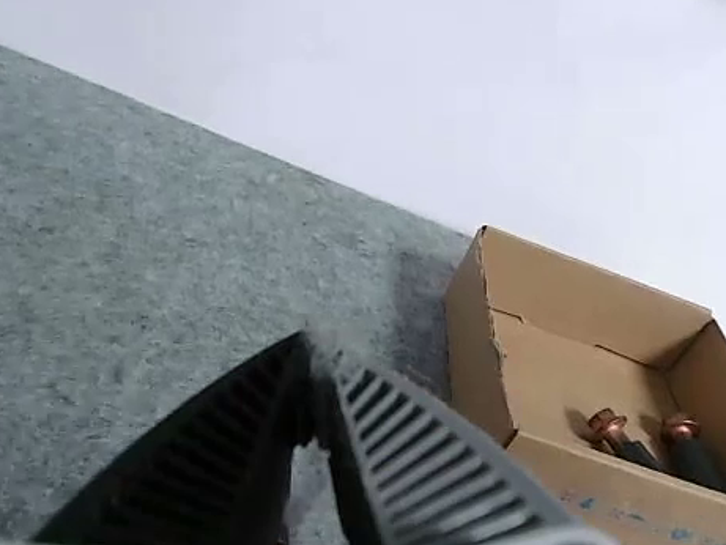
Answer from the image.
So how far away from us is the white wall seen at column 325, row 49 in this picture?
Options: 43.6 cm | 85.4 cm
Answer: 43.6 cm
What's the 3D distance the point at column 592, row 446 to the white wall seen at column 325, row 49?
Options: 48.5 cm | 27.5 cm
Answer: 27.5 cm
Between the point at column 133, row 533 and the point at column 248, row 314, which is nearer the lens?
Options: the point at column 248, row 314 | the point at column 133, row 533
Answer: the point at column 133, row 533
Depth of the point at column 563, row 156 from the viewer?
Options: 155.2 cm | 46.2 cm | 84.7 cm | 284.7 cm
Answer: 46.2 cm
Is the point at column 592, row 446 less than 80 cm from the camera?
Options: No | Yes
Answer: Yes
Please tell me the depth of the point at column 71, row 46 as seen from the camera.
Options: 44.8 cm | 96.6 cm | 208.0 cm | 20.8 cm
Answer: 44.8 cm
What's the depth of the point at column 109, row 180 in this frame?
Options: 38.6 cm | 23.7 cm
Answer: 38.6 cm
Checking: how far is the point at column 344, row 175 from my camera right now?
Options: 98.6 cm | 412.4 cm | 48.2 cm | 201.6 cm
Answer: 48.2 cm
